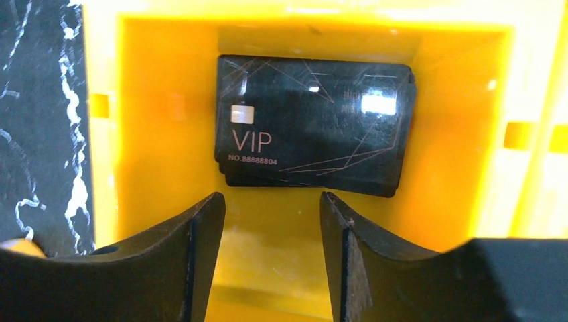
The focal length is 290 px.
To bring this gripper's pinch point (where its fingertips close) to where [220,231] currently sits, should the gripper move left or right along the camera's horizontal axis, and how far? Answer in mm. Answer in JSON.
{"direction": "left", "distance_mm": 24}

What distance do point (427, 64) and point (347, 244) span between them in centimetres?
8.2

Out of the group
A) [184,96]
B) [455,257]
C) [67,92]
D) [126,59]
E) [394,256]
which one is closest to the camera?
[455,257]

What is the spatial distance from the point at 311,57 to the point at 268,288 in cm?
13.1

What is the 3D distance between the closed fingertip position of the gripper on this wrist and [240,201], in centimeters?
2.0

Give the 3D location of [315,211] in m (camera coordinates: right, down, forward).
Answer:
(0.017, 0.026, 0.161)

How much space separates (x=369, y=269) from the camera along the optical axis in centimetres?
6.6

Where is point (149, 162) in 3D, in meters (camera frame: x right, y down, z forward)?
(-0.051, -0.001, 0.108)

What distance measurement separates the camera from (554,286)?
0.031m

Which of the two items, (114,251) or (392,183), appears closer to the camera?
(114,251)

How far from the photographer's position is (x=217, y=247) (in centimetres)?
13.7

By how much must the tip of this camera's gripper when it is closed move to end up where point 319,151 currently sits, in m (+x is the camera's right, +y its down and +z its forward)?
(0.024, -0.023, -0.013)

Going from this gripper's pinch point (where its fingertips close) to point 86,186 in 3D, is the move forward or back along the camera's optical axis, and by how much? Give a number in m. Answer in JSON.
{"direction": "forward", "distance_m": 0.031}

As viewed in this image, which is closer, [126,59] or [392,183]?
[126,59]

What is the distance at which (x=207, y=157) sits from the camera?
5.77 inches

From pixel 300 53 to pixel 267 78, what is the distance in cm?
1.9

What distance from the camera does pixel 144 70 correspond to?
3.83 inches

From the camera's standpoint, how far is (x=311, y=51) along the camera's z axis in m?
0.121

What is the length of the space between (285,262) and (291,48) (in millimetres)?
115

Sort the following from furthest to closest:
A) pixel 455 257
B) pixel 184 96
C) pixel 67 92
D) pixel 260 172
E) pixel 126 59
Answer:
1. pixel 67 92
2. pixel 260 172
3. pixel 184 96
4. pixel 126 59
5. pixel 455 257

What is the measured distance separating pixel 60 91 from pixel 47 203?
0.243 ft

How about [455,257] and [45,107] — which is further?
[45,107]

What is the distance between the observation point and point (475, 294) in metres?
0.036

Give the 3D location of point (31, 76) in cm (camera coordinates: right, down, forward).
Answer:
(-15.1, -5.2, 17.1)

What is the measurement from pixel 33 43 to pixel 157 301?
181 mm

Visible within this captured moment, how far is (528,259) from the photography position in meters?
0.032

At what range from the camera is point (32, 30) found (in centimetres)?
16.5
